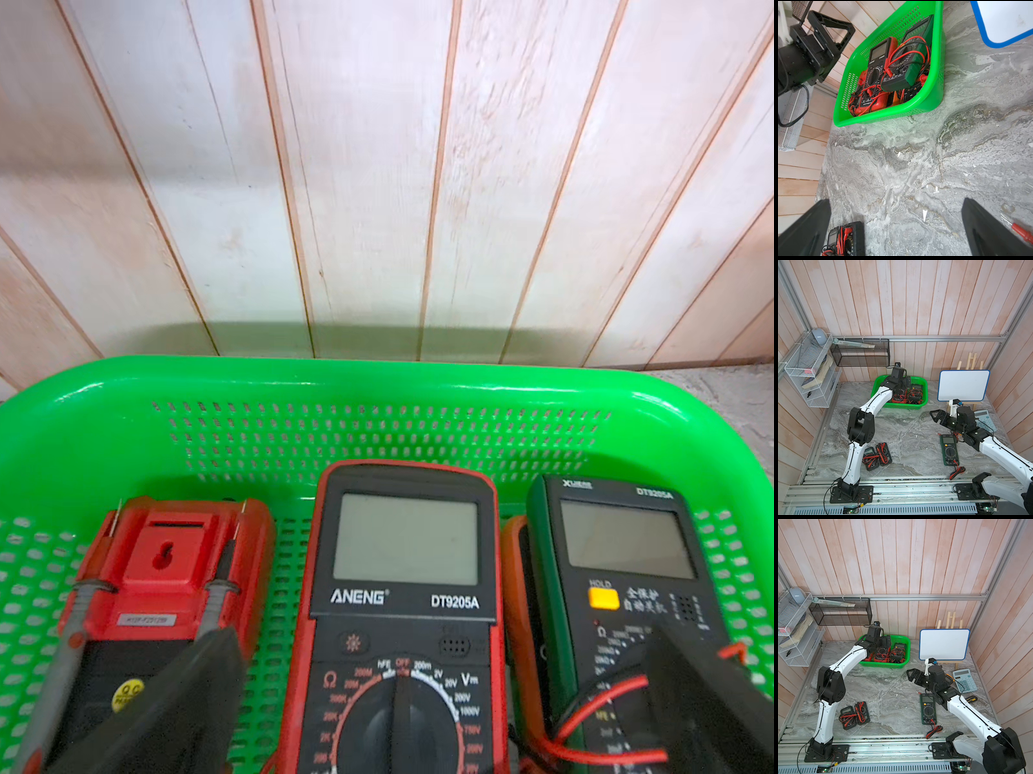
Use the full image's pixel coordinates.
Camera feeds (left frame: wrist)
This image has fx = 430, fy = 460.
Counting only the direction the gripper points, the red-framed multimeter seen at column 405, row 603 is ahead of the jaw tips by 2.4in.
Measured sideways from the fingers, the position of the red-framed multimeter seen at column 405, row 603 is 0.6in left.
